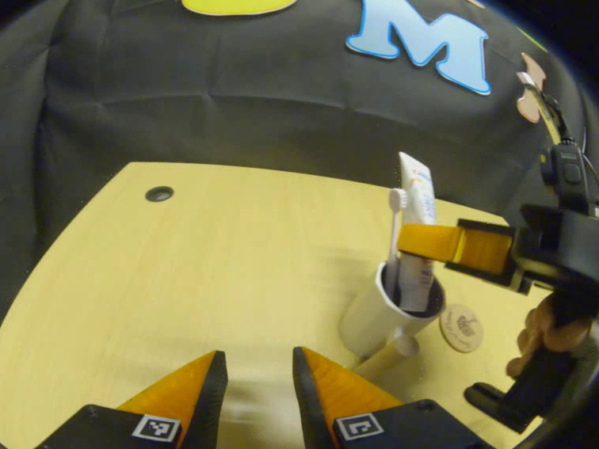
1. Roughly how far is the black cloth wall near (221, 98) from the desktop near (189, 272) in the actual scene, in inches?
18.9 in
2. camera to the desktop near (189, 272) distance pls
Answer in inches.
12.4 in
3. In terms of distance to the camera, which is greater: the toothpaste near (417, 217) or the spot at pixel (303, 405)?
the toothpaste near (417, 217)
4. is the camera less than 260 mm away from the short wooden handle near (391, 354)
yes
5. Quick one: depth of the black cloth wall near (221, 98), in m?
0.529 m
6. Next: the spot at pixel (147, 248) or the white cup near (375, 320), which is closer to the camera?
the white cup near (375, 320)
